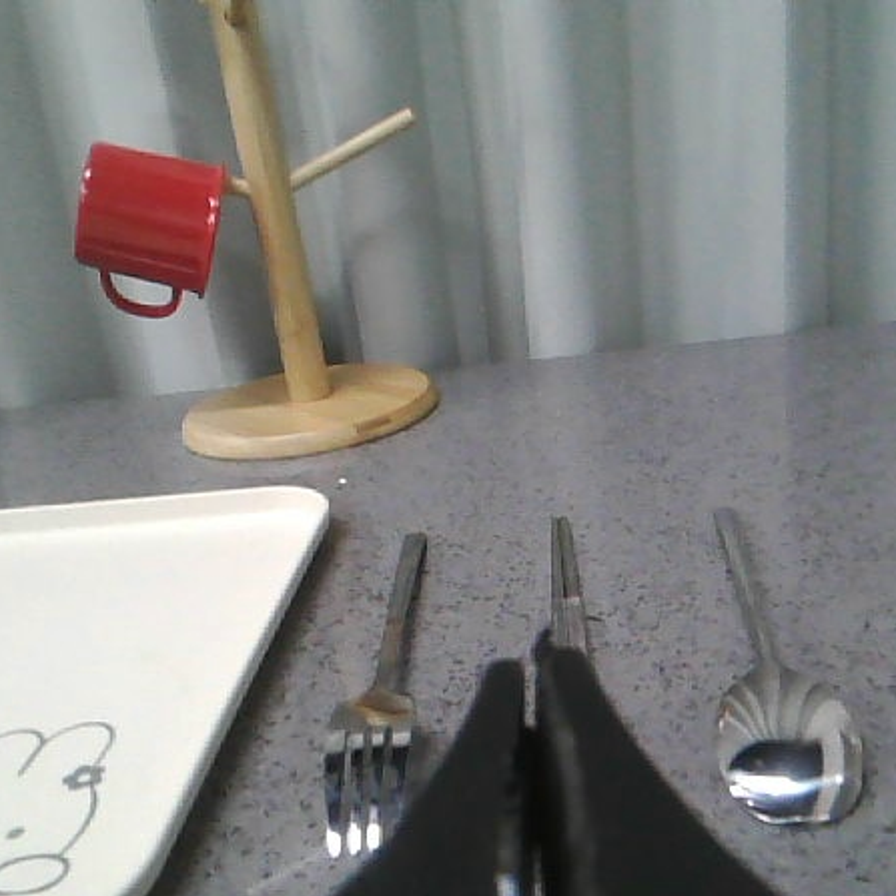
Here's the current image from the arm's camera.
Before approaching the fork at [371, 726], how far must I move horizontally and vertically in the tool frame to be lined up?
Left 4.4 cm, down 9.2 cm
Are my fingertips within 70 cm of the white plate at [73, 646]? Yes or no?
Yes
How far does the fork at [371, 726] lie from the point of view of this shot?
26.8 cm
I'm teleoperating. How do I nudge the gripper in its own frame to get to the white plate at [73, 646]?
Left 16.5 cm, down 11.8 cm, forward 21.2 cm
